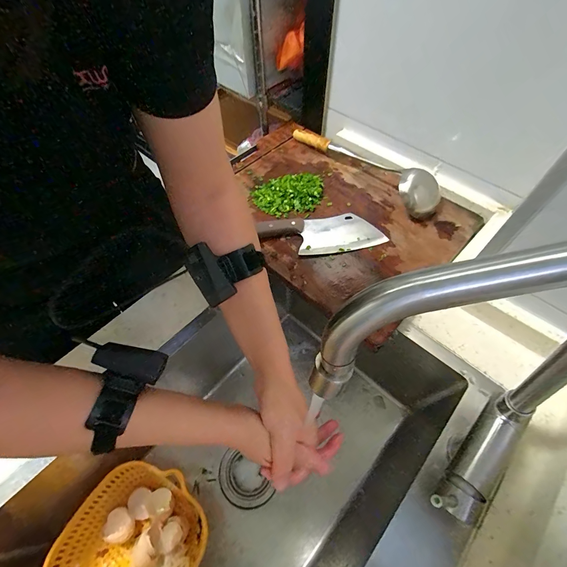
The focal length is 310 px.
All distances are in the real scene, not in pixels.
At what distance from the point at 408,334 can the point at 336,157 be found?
1.327ft

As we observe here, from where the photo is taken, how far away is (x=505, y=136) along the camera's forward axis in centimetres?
62.1

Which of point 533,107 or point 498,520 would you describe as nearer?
point 498,520

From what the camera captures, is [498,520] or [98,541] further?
[98,541]

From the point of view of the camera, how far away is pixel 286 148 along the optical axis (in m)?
0.682

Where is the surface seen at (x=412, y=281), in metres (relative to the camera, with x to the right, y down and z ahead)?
(0.068, -0.001, 0.163)

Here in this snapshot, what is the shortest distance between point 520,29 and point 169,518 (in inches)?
39.83

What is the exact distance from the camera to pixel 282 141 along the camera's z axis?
27.69 inches

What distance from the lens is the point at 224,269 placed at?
34.7cm

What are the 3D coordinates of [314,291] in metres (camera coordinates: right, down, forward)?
(0.050, 0.013, 0.497)

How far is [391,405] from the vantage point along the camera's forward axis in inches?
24.04

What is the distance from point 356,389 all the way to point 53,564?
0.558 meters

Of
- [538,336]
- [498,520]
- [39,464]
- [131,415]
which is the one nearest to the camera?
[131,415]

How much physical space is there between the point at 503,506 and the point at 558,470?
76 millimetres

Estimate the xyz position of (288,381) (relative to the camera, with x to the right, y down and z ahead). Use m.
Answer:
(0.006, 0.116, 0.363)

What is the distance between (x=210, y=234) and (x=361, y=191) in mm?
372

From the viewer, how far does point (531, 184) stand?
60.2 cm

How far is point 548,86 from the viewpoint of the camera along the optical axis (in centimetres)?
48.9

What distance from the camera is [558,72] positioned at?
45.9cm

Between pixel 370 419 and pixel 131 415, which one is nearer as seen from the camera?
pixel 131 415

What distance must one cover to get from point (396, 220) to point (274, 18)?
474mm

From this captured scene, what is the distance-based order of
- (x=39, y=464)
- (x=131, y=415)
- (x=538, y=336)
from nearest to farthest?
(x=131, y=415) → (x=39, y=464) → (x=538, y=336)

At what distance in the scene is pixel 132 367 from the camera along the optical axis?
13.20 inches
